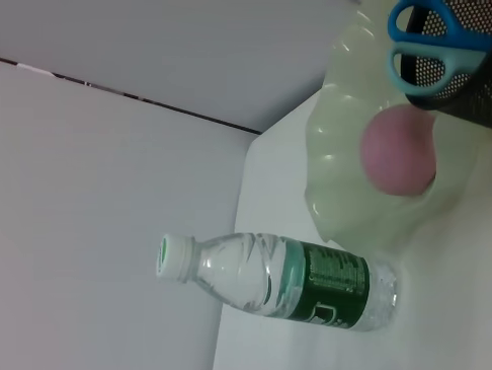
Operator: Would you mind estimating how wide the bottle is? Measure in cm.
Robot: 5.8 cm
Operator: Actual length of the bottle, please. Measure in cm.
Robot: 17.8 cm
